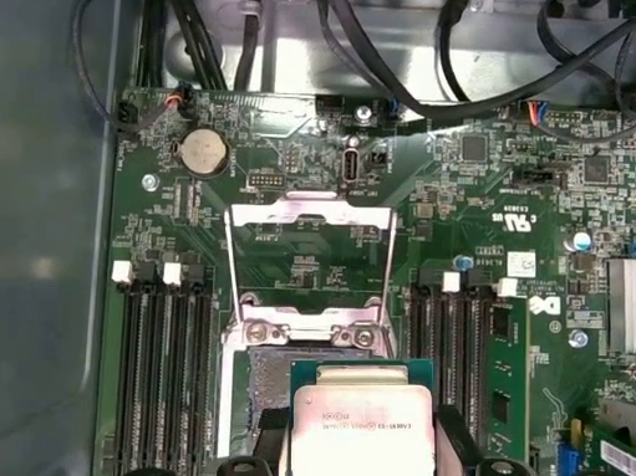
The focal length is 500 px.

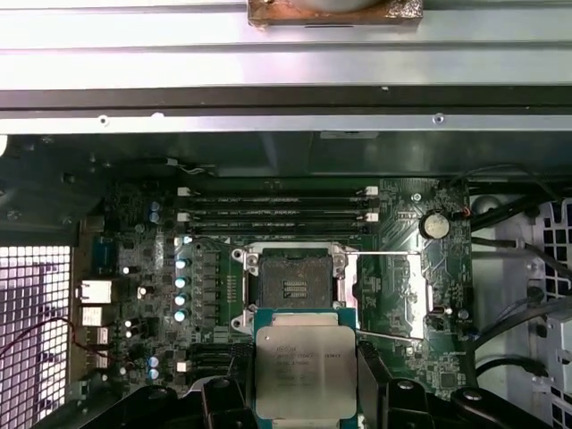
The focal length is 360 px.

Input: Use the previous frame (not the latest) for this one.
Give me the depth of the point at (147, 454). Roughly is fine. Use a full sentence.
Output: The point at (147, 454) appears at a camera distance of 21 centimeters.
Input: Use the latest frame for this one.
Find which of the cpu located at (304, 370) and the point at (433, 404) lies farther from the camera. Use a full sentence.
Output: Checking the cpu located at (304, 370) against the point at (433, 404), the farther from the camera turns out to be the cpu located at (304, 370).
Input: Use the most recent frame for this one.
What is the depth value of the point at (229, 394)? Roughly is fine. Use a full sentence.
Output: Relative to the camera, the point at (229, 394) sits at a depth of 10 centimeters.
